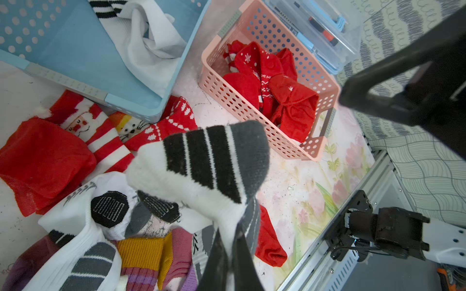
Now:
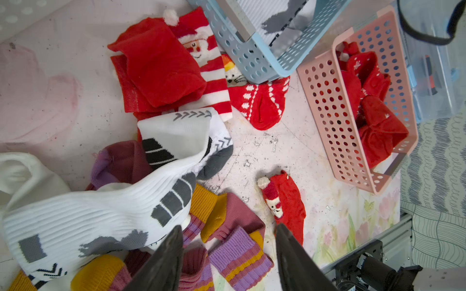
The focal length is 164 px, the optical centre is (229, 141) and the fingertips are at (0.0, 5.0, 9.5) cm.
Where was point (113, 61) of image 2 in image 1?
[1, 176]
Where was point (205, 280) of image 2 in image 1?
out of view
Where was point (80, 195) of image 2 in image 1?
out of view
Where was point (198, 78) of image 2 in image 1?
[78, 155]
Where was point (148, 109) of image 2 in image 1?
[47, 202]
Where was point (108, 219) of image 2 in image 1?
out of view
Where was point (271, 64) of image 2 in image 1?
[135, 112]
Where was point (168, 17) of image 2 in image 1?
[39, 113]
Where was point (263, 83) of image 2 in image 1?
[161, 119]
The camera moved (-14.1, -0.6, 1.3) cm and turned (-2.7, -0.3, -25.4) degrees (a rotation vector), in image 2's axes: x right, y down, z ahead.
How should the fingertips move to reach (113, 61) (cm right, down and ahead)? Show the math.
Match in image 1: (1, 176)
Lens distortion: small
Corrected for the turn = (1, 176) rotated by (2.7, 0.3, 25.4) degrees = (11, 68)
Disparity in x = 11 - 113 = -102 px
Pixels from centre = 11 - 229 = -218 px
Depth = (focal length * move right - pixels from centre * move ahead) / disparity = (164 * (-14.1) - (-218) * 1.3) / (-102) = (-2312.4 - (-283.4)) / (-102) = -2029 / (-102) = 19.9 cm
Right of the camera ≈ -14.2 cm
Down from the camera ≈ -9.2 cm
From the fingertips = (right, down, depth) - fingertips = (-14.2, -9.2, 19.9) - (0.0, 5.0, 9.5) = (-14.2, -14.2, 10.4) cm
Would the fingertips close on that exact spot? no
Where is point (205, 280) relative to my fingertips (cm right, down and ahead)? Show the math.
Match in image 1: out of view, so can't triangulate
Depth ≈ 25.9 cm
Right of the camera ≈ -3.8 cm
Down from the camera ≈ 20.7 cm
From the fingertips = (right, down, depth) - fingertips = (-3.8, 20.7, 25.9) - (0.0, 5.0, 9.5) = (-3.8, 15.7, 16.4) cm
Would the fingertips close on that exact spot? no
